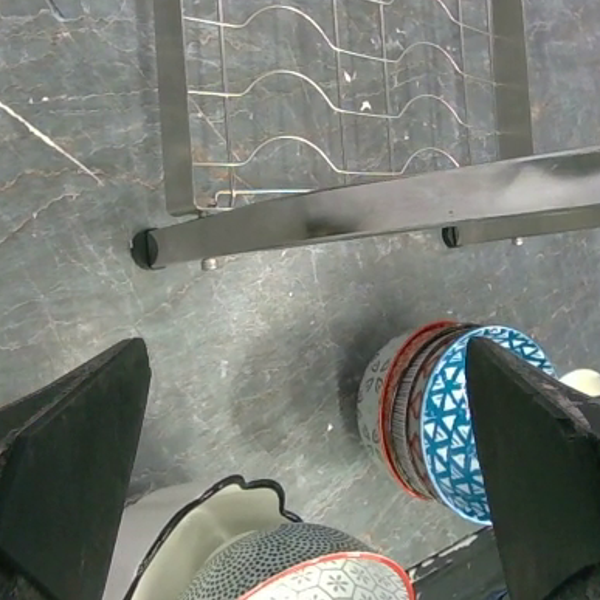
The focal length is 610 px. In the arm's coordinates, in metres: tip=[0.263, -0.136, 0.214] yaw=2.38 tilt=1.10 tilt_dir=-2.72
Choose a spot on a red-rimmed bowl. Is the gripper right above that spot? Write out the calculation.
Red-rimmed bowl: at (386, 410)
Where the gripper would land: (66, 334)
Offset right in the image ≈ 0.169 m
Offset up in the image ≈ -0.046 m
Image right, in the arm's axes = (cos(yaw), sin(yaw)) = (cos(2.38), sin(2.38)) = (-0.724, 0.690)
Image up, in the arm's axes = (-sin(yaw), cos(yaw)) = (-0.690, -0.724)
Move = offset right × image right + offset up × image up = 0.169 × (-0.724, 0.690) + (-0.046) × (-0.690, -0.724) = (-0.091, 0.150) m
New position = tip + move = (0.263, -0.136) + (-0.091, 0.150) = (0.172, 0.014) m
Length of the move = √((-0.091)² + 0.150²) = 0.175 m
Lined up (within 0.02 m)? 0.175 ≥ 0.02, so no
